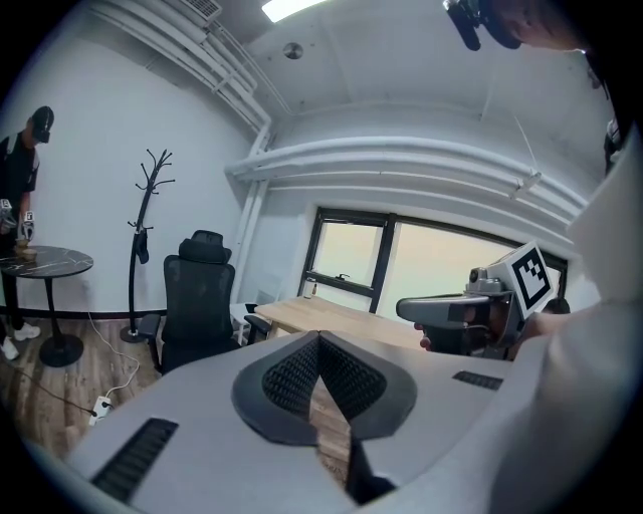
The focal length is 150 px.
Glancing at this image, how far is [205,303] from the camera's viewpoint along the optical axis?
86.4 cm

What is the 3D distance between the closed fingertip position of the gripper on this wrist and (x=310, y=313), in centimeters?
95.4

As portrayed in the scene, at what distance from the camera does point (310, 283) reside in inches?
53.15

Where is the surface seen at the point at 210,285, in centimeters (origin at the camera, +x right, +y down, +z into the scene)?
(-77.3, 20.3, 93.4)

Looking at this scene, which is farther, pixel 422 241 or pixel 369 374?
pixel 422 241

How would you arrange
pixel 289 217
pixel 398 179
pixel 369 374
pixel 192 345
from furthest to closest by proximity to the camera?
pixel 289 217 > pixel 398 179 > pixel 192 345 > pixel 369 374

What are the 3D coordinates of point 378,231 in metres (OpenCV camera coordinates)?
(0.677, -0.296, 1.636)

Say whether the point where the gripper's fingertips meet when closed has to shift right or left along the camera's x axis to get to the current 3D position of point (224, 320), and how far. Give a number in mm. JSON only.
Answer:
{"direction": "left", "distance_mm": 680}

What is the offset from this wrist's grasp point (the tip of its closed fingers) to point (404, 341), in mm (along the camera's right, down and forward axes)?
(497, 447, 643)

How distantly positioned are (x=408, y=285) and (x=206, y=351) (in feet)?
5.872

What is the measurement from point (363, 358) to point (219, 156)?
2332mm

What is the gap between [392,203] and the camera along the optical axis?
1.298 meters

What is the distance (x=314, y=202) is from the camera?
68.61 inches

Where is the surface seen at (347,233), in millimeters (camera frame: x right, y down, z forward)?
(344, -291, 1797)

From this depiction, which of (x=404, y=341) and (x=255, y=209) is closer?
(x=404, y=341)

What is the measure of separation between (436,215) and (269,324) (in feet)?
5.502

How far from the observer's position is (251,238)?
1.853 metres

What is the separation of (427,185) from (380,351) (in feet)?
5.345

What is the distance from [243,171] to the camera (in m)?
1.675

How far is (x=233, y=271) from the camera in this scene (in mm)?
1126

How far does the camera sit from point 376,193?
137.1cm

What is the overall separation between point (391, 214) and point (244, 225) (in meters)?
1.788

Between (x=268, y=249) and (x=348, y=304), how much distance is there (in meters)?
1.183

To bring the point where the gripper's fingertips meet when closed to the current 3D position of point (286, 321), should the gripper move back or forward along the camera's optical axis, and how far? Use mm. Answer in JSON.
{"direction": "forward", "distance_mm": 682}

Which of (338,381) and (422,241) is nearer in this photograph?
(338,381)

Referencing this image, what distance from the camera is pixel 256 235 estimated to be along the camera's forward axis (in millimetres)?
1994

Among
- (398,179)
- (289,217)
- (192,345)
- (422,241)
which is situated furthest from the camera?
(289,217)
